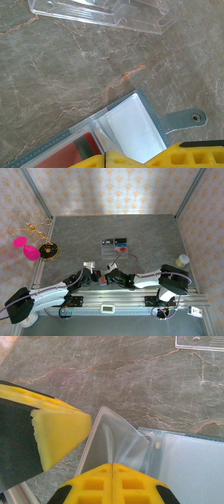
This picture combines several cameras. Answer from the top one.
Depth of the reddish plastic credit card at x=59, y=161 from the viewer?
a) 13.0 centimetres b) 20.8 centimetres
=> a
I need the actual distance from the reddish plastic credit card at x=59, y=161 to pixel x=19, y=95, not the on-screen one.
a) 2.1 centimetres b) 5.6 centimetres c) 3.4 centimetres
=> b
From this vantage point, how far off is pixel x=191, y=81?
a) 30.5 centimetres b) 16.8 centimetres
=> a
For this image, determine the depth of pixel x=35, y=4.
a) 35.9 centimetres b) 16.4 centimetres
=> b
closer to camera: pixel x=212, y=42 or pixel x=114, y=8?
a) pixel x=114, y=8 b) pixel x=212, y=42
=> a
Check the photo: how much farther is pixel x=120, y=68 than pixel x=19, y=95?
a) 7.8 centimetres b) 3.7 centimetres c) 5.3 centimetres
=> a
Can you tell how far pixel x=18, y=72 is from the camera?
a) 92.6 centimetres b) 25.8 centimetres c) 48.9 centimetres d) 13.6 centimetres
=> d
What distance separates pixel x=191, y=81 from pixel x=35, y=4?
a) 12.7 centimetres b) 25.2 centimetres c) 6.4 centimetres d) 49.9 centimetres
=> b
